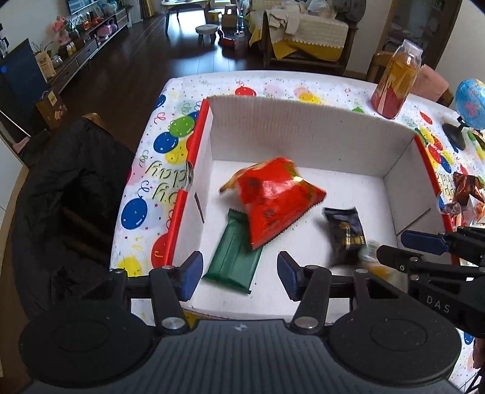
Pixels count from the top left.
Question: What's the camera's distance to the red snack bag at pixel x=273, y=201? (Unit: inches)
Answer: About 8.9 inches

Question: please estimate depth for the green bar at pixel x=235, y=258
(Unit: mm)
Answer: About 239 millimeters

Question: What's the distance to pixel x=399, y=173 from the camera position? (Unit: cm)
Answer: About 26.7 centimeters

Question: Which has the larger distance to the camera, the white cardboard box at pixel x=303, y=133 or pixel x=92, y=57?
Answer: Pixel x=92, y=57

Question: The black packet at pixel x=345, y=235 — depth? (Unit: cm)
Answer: About 23.4 centimeters

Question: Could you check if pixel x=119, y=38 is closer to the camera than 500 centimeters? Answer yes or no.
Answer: Yes

